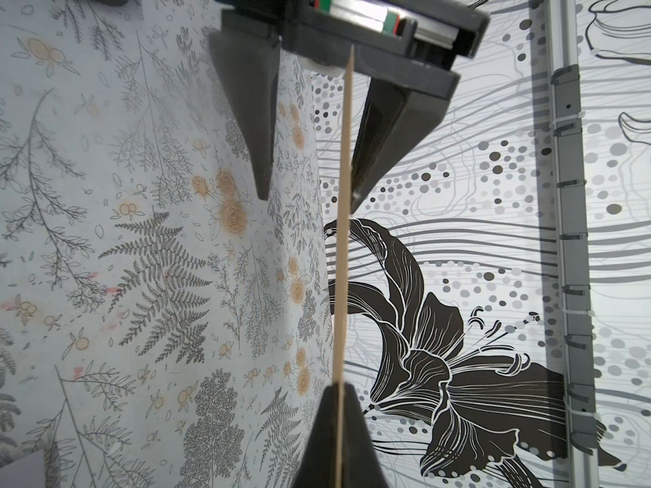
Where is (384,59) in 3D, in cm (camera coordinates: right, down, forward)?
(2.2, -6.3, 9.9)

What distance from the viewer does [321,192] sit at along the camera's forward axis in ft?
1.98

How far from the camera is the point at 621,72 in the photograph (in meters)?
0.37

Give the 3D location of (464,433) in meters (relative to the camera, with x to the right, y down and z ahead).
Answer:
(0.265, 0.335, 0.505)

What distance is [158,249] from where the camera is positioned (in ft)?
0.91

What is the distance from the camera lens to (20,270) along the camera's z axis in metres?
0.20

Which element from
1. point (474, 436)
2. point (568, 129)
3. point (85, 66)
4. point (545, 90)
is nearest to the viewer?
point (85, 66)

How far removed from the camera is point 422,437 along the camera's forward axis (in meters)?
0.54

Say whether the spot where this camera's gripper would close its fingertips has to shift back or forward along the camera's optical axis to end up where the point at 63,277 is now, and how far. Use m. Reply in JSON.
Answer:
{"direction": "forward", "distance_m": 0.120}

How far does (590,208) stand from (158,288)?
0.58 m

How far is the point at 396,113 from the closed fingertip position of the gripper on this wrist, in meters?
0.11

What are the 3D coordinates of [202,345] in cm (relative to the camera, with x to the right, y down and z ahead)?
(-13.7, 10.6, 31.1)

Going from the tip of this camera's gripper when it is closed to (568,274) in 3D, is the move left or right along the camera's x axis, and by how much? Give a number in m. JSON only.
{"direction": "right", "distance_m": 0.351}

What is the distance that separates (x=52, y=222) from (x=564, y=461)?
726 millimetres

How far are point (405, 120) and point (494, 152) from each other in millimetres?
436

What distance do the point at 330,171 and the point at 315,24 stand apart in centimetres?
50.3

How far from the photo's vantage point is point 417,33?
9.7 centimetres

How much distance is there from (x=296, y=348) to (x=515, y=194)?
440 mm

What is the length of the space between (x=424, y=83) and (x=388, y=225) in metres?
0.45

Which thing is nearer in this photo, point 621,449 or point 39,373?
point 39,373

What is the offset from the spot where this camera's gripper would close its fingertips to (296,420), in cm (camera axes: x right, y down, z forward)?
(-5.2, 21.9, 35.4)

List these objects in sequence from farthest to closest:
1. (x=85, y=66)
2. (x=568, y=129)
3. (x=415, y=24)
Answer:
(x=568, y=129) → (x=85, y=66) → (x=415, y=24)

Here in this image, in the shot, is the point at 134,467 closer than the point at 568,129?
Yes

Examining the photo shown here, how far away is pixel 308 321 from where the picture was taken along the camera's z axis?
0.50 m

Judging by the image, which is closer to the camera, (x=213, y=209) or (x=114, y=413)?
(x=114, y=413)

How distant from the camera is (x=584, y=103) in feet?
1.28

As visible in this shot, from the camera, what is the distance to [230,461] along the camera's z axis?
335 millimetres
